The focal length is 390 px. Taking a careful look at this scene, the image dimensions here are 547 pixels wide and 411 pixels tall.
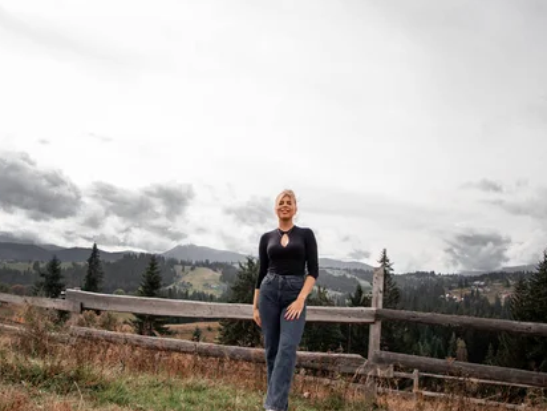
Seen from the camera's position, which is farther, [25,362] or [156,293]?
[156,293]

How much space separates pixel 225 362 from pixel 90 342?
236cm

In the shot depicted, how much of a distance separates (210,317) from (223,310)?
38 cm

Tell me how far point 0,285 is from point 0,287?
6784 millimetres

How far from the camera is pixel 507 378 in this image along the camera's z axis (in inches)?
209

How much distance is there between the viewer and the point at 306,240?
4233 millimetres

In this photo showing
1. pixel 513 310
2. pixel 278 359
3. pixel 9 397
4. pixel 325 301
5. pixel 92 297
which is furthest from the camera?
pixel 513 310

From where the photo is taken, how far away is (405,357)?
5.75 m

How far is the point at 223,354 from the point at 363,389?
2.32m

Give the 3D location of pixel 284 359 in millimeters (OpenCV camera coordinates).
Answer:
(104, 1535, 3845)

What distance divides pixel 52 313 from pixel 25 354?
2.41 meters

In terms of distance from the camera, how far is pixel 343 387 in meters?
5.51

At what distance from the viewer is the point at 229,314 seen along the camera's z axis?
6.16 metres

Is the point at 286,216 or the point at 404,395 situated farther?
the point at 404,395

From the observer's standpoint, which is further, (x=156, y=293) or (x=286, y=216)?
(x=156, y=293)

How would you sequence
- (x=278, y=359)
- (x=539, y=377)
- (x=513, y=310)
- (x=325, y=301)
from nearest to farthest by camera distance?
(x=278, y=359), (x=539, y=377), (x=325, y=301), (x=513, y=310)

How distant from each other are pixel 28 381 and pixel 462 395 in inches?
208

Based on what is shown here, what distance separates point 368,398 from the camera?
5450 millimetres

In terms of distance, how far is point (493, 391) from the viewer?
78.3ft

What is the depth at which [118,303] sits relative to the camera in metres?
6.89

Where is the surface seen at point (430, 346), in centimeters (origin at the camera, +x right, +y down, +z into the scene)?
(2697, 2450, 6862)

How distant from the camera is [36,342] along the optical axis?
5.74 m

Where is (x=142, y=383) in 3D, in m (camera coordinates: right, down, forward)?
(-1.69, 2.30, 4.88)
